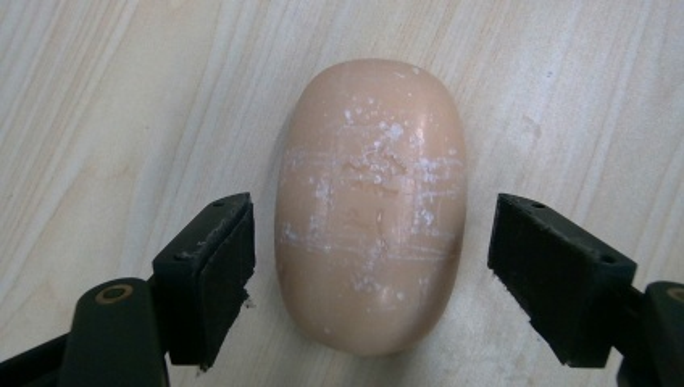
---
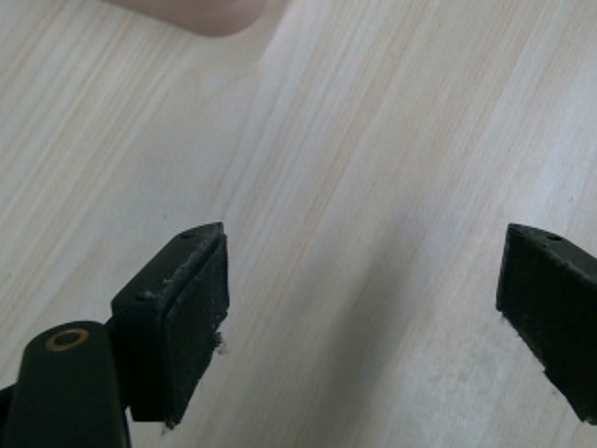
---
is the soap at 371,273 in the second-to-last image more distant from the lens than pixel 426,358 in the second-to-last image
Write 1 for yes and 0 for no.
0

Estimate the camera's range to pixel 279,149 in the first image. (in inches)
5.1

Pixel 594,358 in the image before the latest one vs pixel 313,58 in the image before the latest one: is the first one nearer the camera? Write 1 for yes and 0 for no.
1

